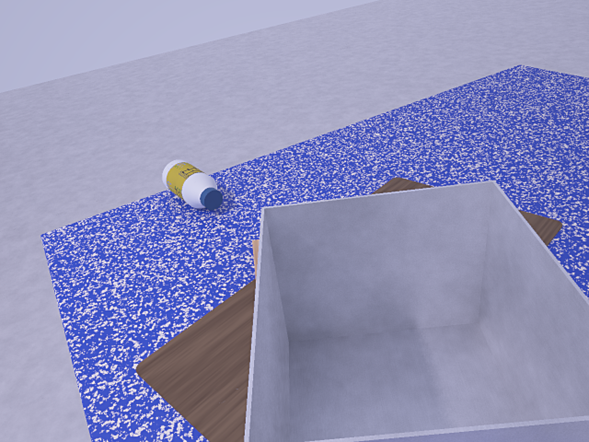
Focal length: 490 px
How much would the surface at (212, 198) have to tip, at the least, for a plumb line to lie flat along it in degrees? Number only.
1
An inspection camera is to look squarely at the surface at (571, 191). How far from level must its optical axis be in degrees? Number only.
90
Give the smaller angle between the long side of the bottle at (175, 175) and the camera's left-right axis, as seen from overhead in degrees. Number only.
53
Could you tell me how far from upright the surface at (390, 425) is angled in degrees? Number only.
90
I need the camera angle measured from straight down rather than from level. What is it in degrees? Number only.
58
